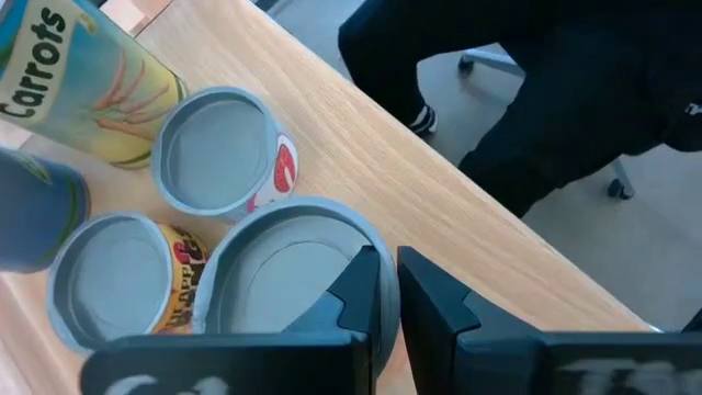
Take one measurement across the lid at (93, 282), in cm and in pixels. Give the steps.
Actual size ≈ 6.0 cm
Edge pixels: (48, 296), (169, 261)
Apparent size = √((169 − 48)² + (296 − 261)²) = 126 px
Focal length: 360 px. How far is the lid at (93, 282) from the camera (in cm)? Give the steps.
Distance = focal length × actual size / apparent size = 360 × 6.0 / 126 = 17.1 cm
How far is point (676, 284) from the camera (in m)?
0.88
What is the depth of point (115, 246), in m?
0.17
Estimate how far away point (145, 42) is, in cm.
22.5
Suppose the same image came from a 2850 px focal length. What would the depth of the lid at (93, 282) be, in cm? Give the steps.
Distance = focal length × actual size / apparent size = 2850 × 6.0 / 126 = 135.7 cm
